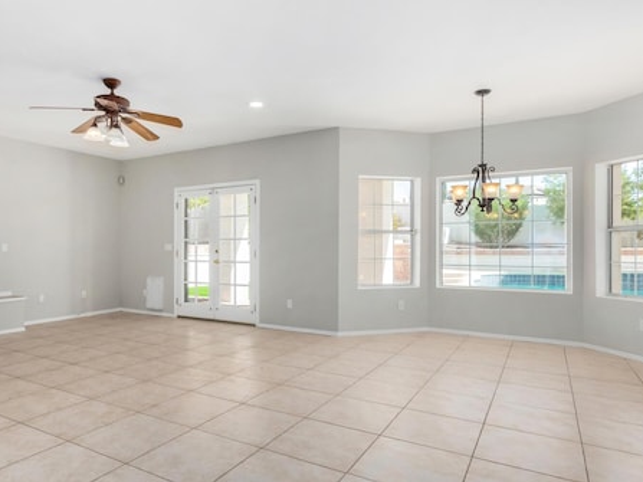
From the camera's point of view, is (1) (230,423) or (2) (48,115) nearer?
(1) (230,423)

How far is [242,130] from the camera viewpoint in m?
5.89

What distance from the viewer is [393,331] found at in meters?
6.17

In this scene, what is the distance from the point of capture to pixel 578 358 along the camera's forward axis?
506cm

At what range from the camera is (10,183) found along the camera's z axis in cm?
590

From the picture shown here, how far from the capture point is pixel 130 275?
7.59m

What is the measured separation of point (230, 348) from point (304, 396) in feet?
5.88

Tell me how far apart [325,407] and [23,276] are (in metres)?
5.20

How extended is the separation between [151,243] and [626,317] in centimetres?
661

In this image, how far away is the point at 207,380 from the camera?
3897 mm

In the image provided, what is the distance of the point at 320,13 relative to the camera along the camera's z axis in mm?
2953

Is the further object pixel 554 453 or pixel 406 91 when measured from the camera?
pixel 406 91

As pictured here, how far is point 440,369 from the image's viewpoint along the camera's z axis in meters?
4.48

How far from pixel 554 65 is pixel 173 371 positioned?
14.3 feet

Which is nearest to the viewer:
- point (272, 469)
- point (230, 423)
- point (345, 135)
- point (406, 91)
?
point (272, 469)

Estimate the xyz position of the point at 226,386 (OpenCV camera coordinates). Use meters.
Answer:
(-0.83, 1.25, 3.76)

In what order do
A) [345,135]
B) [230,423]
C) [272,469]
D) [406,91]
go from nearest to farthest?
[272,469]
[230,423]
[406,91]
[345,135]

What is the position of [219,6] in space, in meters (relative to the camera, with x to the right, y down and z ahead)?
(-0.67, -1.51, 2.80)

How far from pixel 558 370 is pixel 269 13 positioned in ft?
13.6

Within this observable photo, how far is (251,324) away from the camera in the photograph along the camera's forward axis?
655 centimetres

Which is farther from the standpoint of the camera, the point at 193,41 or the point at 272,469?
the point at 193,41

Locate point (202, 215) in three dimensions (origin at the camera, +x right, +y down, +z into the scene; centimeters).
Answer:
(-196, -42, 704)

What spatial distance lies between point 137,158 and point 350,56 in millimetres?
5181
